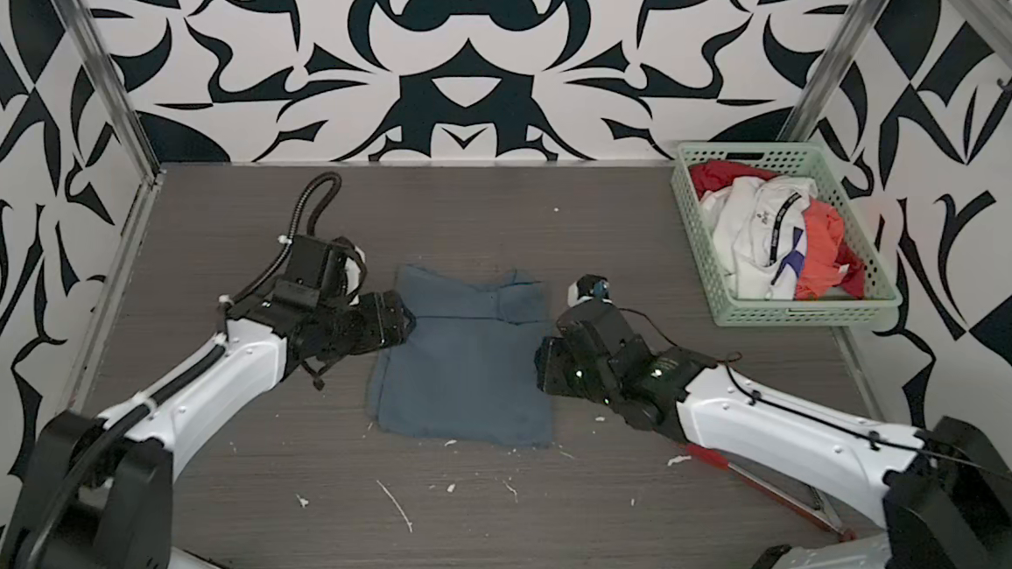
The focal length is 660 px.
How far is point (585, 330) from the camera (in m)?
0.68
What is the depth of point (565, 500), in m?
0.86
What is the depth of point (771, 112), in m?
1.19
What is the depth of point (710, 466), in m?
0.88
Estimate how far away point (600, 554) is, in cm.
81.1
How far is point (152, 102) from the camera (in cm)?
117.3
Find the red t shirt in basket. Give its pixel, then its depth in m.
(831, 267), 0.999 m
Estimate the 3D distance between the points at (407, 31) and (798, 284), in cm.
72.0
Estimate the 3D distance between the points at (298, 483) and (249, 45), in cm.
68.6
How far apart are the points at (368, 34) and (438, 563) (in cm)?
78.0
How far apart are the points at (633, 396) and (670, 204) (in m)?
0.63
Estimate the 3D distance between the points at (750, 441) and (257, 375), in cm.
42.7
